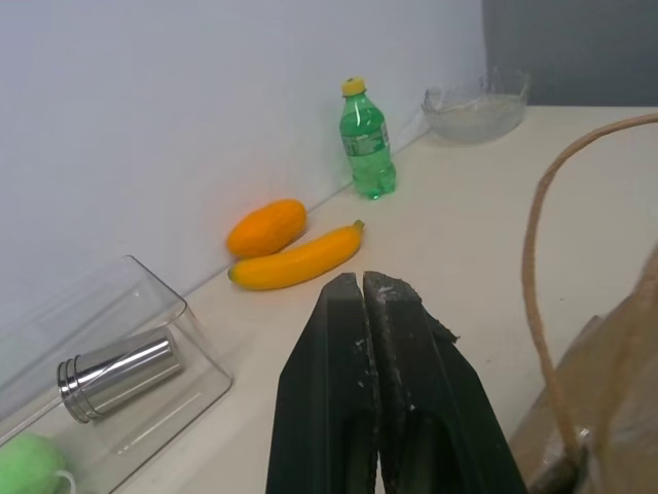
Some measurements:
> From where this photo was taken, how far away is the green ball? Roughly is fine. Spell it out.
thirty centimetres
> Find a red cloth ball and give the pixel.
no red cloth ball in view
